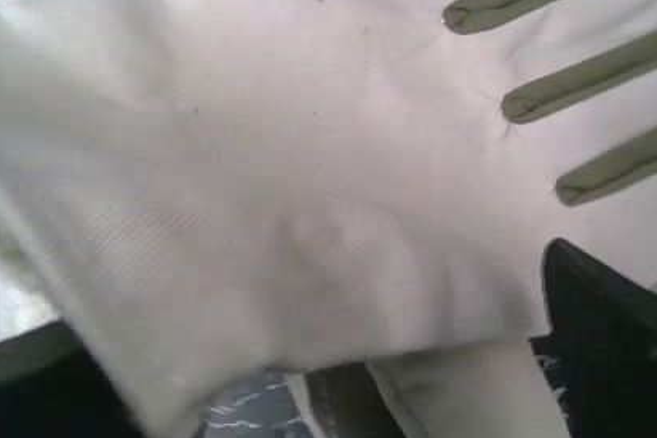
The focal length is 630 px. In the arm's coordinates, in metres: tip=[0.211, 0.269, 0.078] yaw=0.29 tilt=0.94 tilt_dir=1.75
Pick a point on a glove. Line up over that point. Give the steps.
Glove: at (109, 106)
Spot straight below the gripper: (393, 252)
Error right in the picture ≈ -0.067 m
Error up in the picture ≈ 0.034 m
Picture right, in the arm's axes = (cos(yaw), sin(yaw)) = (cos(0.29), sin(0.29)) = (0.958, 0.286)
Picture up, in the arm's axes = (-sin(yaw), cos(yaw)) = (-0.286, 0.958)
Move = error right · picture right + error up · picture up = -0.067 · (0.958, 0.286) + 0.034 · (-0.286, 0.958) = (-0.074, 0.013) m
Goal = tip + move = (0.211, 0.269) + (-0.074, 0.013) = (0.137, 0.282) m
Length of the move = √((-0.074)² + 0.013²) = 0.075 m
Lined up to begin with (within 0.02 m)? 0.075 ≥ 0.02, so no
